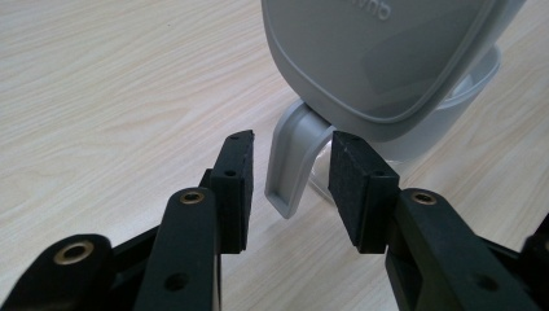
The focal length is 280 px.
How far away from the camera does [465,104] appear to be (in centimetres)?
12.3

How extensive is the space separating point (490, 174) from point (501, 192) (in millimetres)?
16

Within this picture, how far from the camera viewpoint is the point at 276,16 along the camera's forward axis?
10.8 centimetres

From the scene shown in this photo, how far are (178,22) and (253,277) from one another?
281mm

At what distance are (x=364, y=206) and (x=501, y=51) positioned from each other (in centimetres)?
34.6

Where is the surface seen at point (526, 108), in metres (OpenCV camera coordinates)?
(0.233, -0.044, 0.258)

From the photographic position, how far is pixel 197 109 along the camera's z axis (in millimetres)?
241

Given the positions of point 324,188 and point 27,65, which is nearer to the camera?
point 324,188

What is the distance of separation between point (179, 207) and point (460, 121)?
259 millimetres

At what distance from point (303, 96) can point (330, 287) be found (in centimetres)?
11.5

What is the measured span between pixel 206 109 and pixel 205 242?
0.195 metres

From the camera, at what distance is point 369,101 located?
9.6 cm

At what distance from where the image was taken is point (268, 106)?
24.6cm

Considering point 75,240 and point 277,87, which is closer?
point 75,240

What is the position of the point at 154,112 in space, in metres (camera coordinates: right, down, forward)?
(-0.102, -0.037, 0.238)

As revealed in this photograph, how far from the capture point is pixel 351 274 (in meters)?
0.171

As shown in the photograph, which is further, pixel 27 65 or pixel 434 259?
pixel 27 65

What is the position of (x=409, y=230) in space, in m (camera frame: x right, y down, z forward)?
(0.032, 0.017, 0.066)

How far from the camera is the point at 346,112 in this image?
0.104m

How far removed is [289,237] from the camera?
18.3cm

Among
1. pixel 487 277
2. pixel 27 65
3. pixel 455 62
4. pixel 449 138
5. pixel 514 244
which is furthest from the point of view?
pixel 27 65

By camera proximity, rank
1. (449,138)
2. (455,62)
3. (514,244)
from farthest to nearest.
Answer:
1. (449,138)
2. (514,244)
3. (455,62)

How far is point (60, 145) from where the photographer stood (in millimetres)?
215
